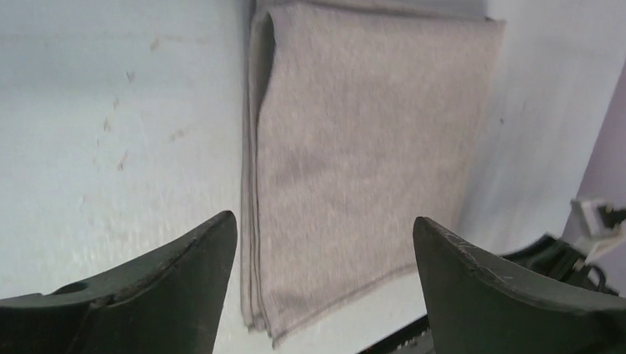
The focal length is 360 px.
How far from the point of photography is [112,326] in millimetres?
66

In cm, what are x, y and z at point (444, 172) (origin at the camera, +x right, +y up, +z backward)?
(13.6, 0.5, -36.4)

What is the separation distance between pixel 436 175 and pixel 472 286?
0.285 metres

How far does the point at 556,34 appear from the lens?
408 mm

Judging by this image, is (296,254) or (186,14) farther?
(296,254)

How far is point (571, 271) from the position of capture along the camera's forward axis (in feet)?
1.067

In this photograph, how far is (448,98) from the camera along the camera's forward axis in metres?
0.327

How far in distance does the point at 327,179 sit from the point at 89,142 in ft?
0.507

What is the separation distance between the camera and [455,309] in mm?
100

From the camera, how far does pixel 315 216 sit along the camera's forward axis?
281 mm

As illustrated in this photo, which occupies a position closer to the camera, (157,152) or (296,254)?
(157,152)

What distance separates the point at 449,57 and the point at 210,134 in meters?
0.213

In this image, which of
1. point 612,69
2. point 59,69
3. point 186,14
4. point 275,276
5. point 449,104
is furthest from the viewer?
point 612,69

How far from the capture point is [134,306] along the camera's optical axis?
0.241 feet

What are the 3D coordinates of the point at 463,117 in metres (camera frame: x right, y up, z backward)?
(0.149, 0.060, -0.350)

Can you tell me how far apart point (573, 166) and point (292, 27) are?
23.70 inches

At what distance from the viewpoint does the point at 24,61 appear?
6.14 inches

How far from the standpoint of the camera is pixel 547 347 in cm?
5.8

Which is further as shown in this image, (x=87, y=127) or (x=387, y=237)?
(x=387, y=237)

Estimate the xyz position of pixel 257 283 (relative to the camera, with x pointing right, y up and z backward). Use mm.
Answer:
(-42, -81, -271)

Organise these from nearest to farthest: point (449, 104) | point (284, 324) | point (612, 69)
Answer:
point (284, 324)
point (449, 104)
point (612, 69)

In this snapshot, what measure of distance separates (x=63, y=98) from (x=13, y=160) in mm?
35

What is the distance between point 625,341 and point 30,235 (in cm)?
22.2
